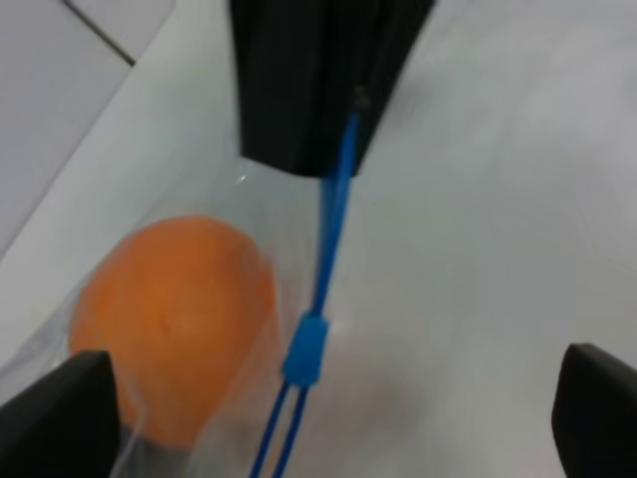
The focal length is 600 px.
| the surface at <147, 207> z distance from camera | 36.0 centimetres |
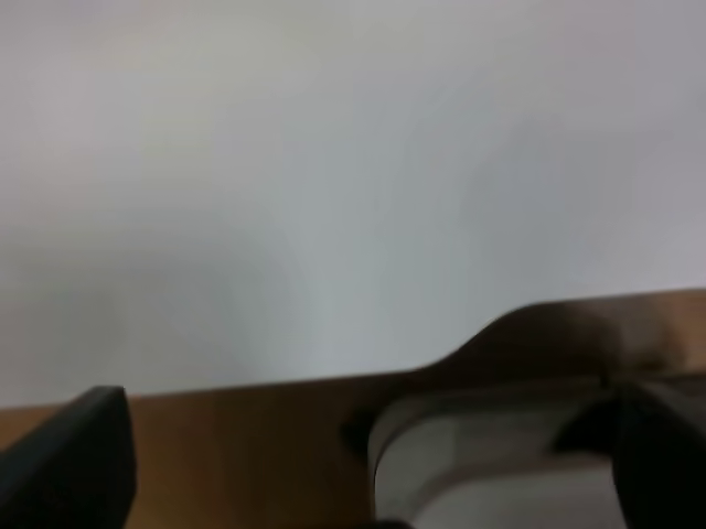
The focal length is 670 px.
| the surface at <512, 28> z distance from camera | 29.4 centimetres |
